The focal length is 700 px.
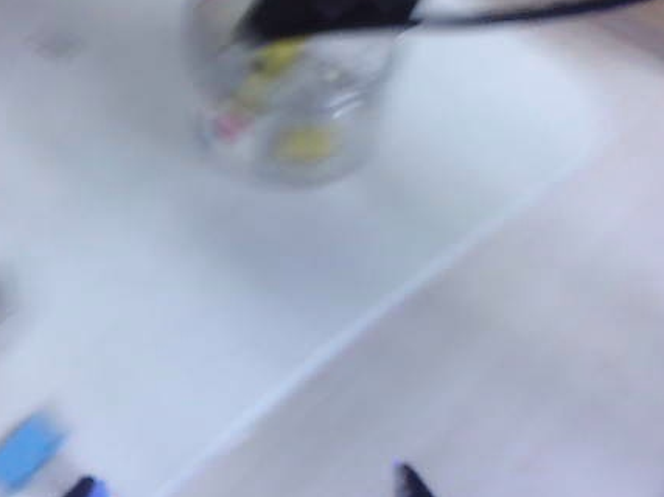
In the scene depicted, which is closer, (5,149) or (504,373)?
(5,149)

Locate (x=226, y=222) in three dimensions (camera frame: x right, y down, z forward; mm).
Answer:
(-50, -12, 329)

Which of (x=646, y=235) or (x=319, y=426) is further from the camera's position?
(x=646, y=235)

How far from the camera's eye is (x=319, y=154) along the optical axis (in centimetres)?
35.5

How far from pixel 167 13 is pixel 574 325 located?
28.5 centimetres

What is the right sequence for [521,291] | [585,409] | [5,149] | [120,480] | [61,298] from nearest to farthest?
[120,480]
[61,298]
[5,149]
[585,409]
[521,291]

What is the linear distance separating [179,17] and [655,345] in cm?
31.8

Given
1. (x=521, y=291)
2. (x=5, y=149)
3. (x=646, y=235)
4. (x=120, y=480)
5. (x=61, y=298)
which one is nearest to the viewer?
(x=120, y=480)

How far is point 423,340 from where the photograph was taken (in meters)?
0.374

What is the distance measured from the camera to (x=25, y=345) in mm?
289

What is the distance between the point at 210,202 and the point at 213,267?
35mm

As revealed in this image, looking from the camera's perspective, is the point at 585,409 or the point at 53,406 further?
the point at 585,409

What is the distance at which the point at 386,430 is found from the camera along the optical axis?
1.143 ft

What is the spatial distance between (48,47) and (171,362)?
19.3 centimetres

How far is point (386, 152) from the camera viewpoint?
36.1cm

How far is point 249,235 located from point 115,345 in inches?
3.02

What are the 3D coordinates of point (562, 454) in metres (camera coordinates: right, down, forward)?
(0.112, 0.100, 0.354)

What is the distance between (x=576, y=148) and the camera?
37.9cm

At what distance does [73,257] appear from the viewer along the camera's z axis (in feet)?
1.020

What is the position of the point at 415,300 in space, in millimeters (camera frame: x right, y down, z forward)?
(46, 28, 386)

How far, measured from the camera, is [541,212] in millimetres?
426

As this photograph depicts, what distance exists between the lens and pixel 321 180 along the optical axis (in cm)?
34.7

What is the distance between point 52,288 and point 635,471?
0.939 feet
